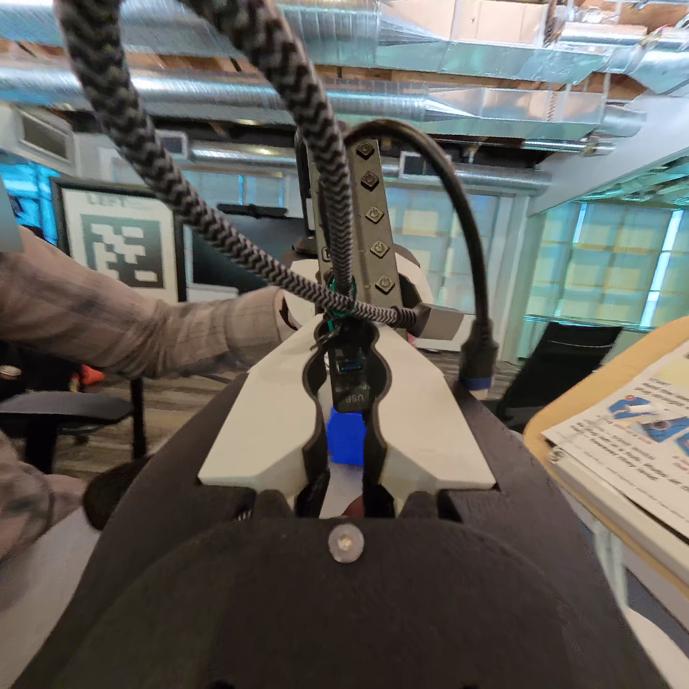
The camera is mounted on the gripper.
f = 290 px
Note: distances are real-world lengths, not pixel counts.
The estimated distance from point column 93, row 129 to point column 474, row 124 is 17.0 feet.
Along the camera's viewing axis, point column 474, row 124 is 9.5 feet out.
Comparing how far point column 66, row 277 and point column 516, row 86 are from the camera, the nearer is point column 66, row 277.
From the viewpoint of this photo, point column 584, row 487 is 0.7 feet away.
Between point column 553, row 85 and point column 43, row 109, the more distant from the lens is point column 43, row 109.
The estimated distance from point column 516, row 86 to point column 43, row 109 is 19.2 feet.
